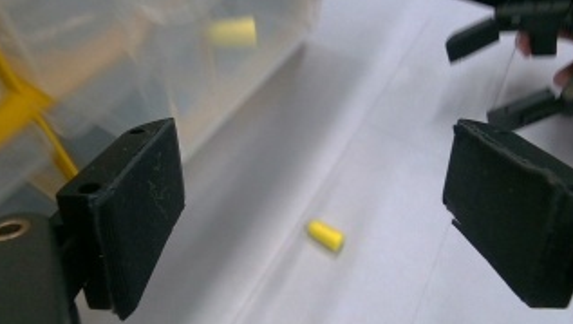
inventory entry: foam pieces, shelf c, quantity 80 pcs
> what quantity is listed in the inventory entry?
80 pcs
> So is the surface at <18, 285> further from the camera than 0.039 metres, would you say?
Yes
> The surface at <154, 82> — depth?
Approximately 0.22 metres.
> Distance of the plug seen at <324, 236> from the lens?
0.25 metres, roughly.
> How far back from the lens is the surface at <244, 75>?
It's roughly 0.32 metres from the lens.
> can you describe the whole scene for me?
two black gripper jaws are spread open above a pale grey surface with a small yellow cylinder lying on it. a clear plastic container with something yellow showing sits at the upper left. at the upper right there are some other dark gripper-like parts, a bit blurry.
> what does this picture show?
it's a close-up view between a gripper's open black jaws, looking at a little yellow cylinder on a light surface next to a clear plastic bin.
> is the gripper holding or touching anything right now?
no, the jaws are open and empty
